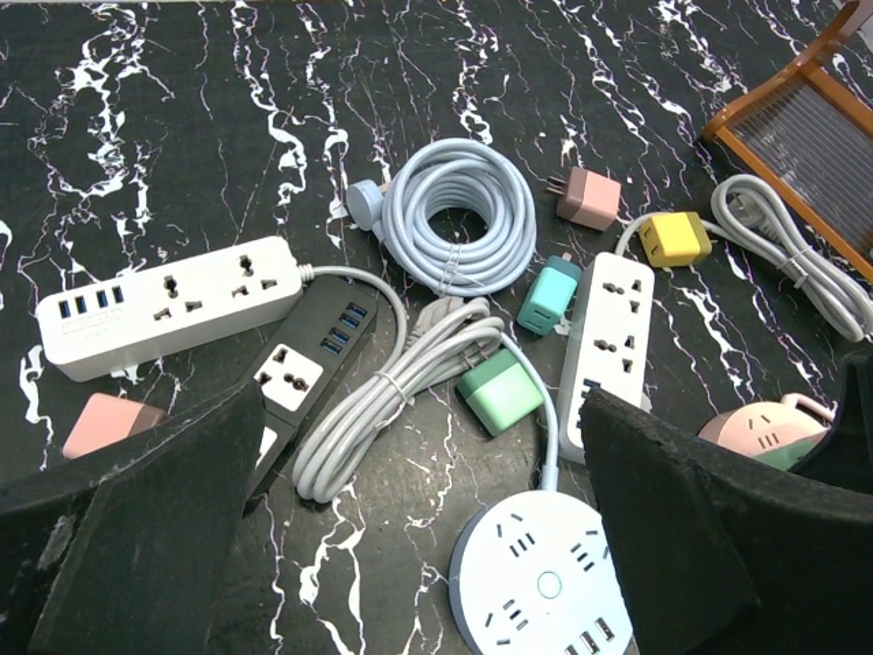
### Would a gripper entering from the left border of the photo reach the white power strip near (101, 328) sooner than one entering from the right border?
yes

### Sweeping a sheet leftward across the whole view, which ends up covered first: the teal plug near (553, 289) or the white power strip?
the teal plug

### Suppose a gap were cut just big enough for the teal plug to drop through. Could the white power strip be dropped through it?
no

